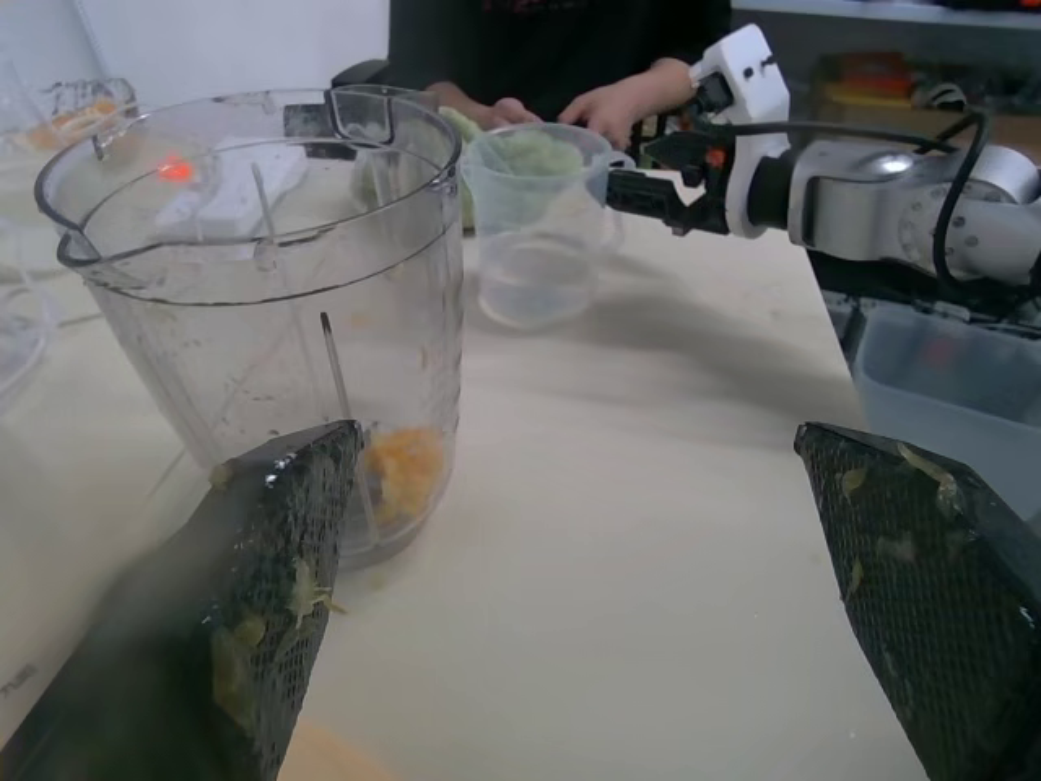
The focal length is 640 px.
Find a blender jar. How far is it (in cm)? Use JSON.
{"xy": [267, 311], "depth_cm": 17.9}
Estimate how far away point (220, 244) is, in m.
0.161
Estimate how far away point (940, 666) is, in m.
0.067
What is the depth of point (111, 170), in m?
0.212
